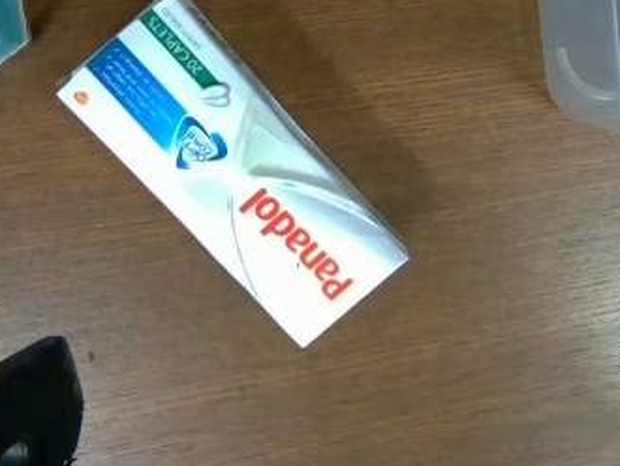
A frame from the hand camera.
The longest measurement of the white cardboard Panadol box at (175, 104) is around 4.7 inches.
The width of the white cardboard Panadol box at (175, 104) is 2.0 inches.
